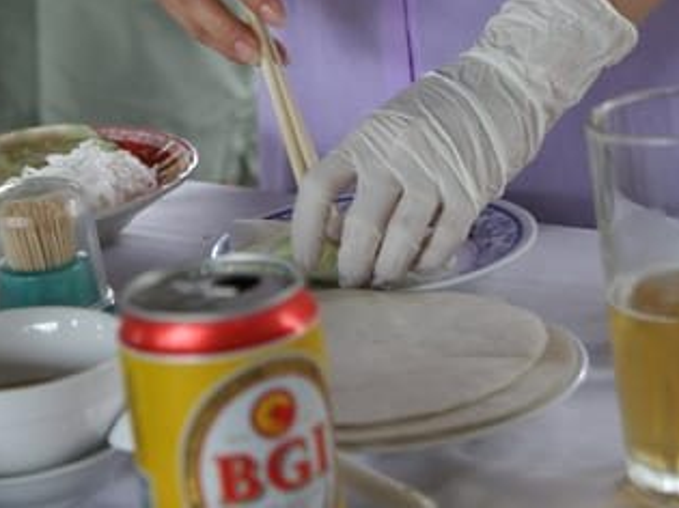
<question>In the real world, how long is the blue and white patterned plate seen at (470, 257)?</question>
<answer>I'd say 0.2 meters.</answer>
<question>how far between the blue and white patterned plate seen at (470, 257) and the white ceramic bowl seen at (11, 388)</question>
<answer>roughly 0.3 meters</answer>
